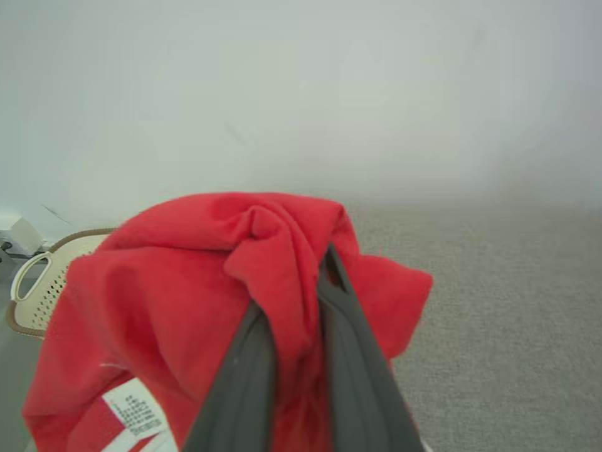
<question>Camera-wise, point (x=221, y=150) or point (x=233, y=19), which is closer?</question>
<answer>point (x=233, y=19)</answer>
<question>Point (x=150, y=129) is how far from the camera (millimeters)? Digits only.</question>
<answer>395</answer>
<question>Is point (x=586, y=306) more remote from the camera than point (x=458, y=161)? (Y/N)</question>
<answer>N.</answer>
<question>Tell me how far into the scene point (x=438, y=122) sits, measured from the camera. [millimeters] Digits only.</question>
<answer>345</answer>
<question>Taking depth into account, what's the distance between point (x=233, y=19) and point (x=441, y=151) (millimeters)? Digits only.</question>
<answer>276</answer>
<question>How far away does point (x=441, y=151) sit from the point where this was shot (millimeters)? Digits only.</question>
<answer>369</answer>
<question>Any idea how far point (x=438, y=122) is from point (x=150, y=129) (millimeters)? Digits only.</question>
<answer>359</answer>
